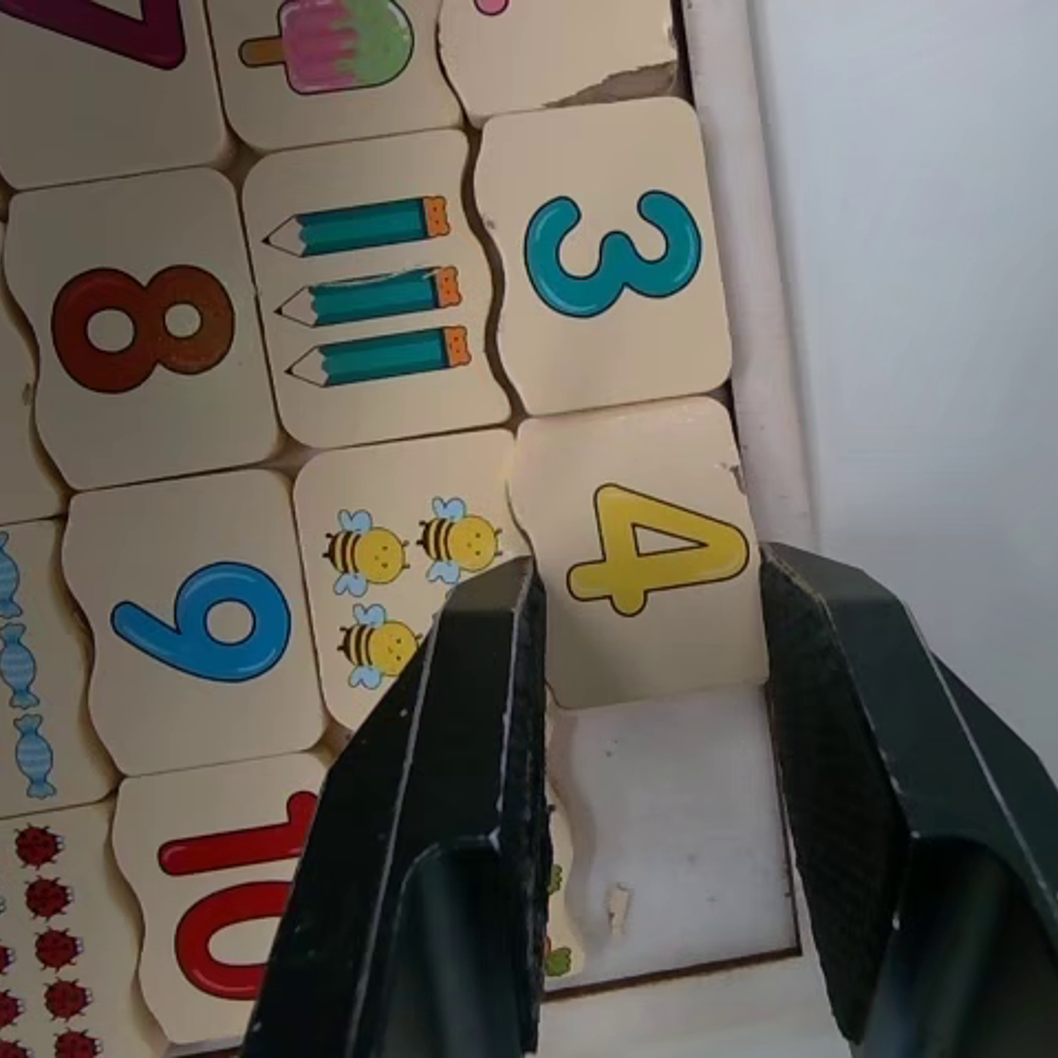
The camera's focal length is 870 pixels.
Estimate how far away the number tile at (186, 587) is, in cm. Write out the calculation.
Physical span ≈ 3.5 cm
Opposite edges: (170, 483), (213, 761)
Span in the image = √((213 − 170)² + (761 − 483)²) = 281 px
Distance = focal length × physical span / span in the image = 870 × 3.5 / 281 = 10.8 cm
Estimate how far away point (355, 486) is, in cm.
10.4
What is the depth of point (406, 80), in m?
0.100
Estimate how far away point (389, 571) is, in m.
0.106
